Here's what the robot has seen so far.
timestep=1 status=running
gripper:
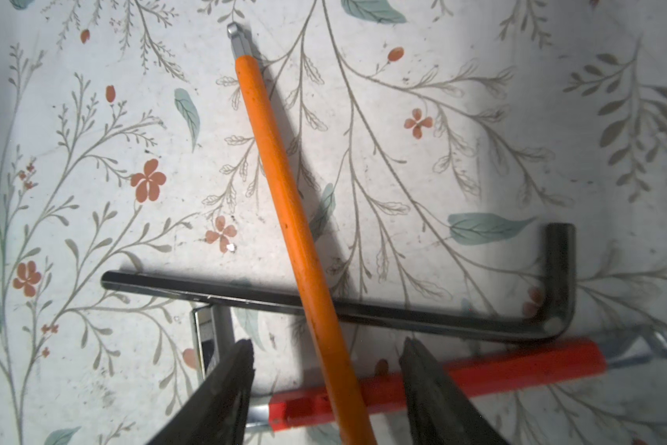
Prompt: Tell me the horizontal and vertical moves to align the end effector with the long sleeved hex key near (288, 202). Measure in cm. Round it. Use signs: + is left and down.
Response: 2, -4

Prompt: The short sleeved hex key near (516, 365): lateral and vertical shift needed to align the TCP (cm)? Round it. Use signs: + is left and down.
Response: -7, 1

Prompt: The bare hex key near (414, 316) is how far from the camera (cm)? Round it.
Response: 11

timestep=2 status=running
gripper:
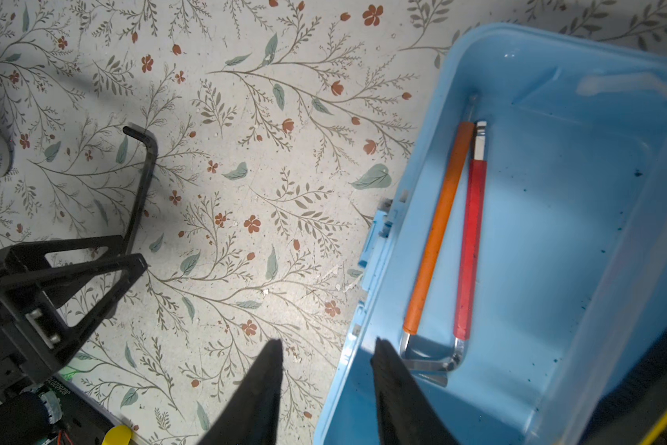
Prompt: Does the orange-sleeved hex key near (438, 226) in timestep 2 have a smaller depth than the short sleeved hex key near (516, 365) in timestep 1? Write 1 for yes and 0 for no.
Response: 0

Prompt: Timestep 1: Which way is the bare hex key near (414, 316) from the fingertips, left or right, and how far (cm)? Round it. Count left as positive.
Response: -4

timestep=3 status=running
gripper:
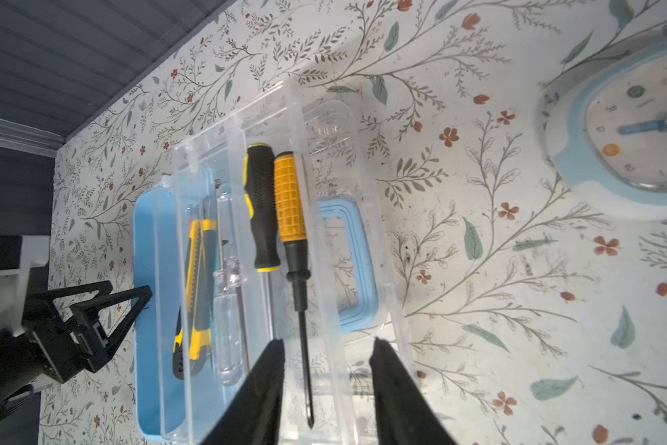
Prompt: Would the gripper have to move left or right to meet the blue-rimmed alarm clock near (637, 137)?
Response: right

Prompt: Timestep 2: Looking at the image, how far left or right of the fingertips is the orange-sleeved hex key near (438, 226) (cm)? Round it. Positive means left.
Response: -8

